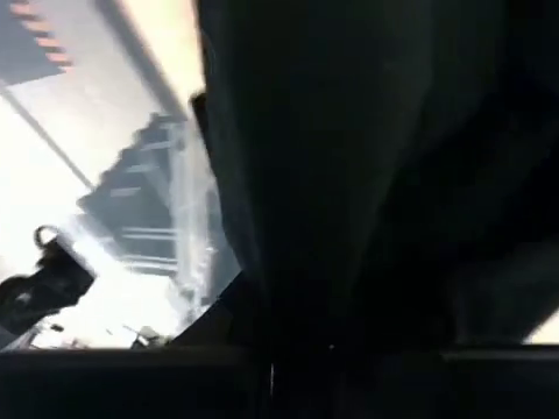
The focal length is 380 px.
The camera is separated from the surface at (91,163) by 0.365 m.
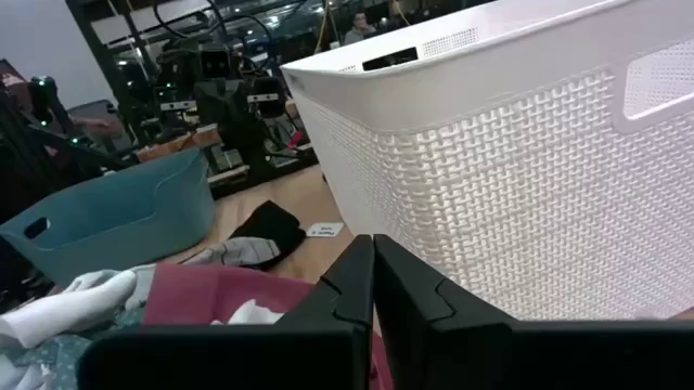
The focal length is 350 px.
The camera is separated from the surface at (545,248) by 0.173 m.
